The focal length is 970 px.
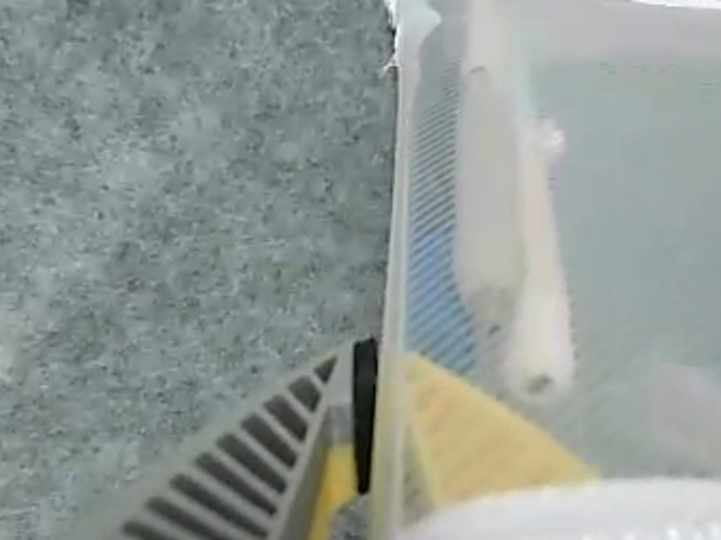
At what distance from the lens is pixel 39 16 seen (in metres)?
0.239

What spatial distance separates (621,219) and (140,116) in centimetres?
12.4

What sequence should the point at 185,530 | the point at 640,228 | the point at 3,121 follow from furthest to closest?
the point at 3,121 > the point at 640,228 > the point at 185,530

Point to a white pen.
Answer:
(507, 230)

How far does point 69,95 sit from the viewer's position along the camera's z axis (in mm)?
245

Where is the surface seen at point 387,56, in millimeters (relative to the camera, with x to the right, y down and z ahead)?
(7, -55, 248)

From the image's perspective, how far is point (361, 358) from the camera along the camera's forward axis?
10.8cm

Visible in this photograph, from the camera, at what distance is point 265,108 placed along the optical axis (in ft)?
0.818

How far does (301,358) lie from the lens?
26.7cm

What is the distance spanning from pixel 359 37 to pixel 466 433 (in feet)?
0.571

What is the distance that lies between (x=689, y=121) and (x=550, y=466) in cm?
13.3

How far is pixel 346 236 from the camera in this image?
0.260 meters

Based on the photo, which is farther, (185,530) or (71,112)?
(71,112)

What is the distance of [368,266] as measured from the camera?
0.263 m

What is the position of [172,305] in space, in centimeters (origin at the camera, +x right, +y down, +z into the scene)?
(-4.9, 0.9, 26.0)

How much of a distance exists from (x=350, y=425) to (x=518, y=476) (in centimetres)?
2.1

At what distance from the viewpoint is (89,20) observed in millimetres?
241
